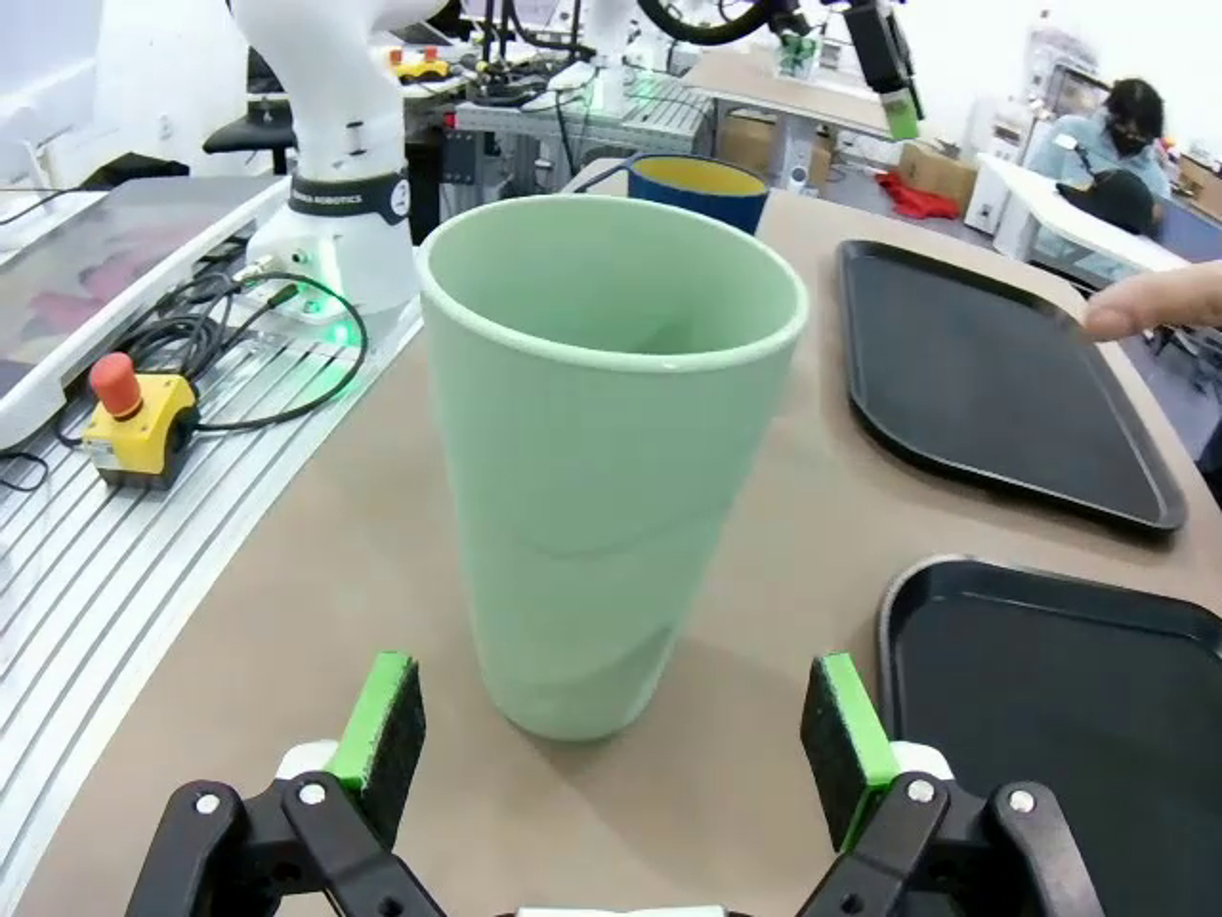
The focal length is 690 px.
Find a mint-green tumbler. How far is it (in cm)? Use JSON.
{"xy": [625, 438], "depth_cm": 12.7}
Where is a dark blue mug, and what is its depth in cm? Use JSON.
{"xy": [718, 195], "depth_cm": 32.2}
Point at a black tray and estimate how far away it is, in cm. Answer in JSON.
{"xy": [978, 381], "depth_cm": 44.5}
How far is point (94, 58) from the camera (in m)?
0.80
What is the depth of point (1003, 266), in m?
0.67
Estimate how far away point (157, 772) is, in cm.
18.6
